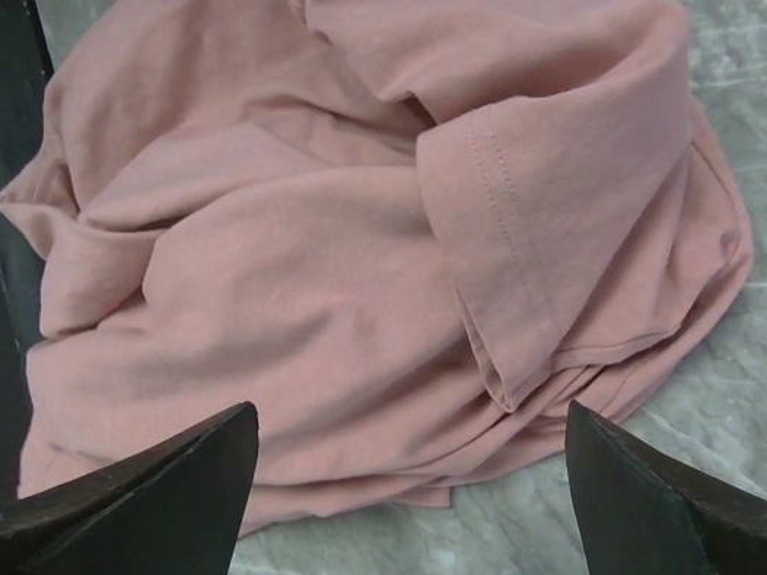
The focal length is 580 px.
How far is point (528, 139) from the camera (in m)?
0.15
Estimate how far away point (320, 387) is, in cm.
19.6
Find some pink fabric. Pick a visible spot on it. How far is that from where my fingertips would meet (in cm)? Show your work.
Where the fingertips would meet: pixel (407, 418), depth ≈ 14.9 cm
Pink fabric: pixel (406, 225), depth ≈ 17.8 cm
Ahead = object depth - fingertip depth = 17.8 - 14.9 = 2.9 cm
Right of the fingertips ≈ -0.1 cm
Down from the fingertips ≈ -5.6 cm
Straight-line distance = √(ahead² + right² + down²) = √(2.9² + (-0.1)² + (-5.6)²) = 6.3 cm
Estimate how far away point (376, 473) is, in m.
0.21
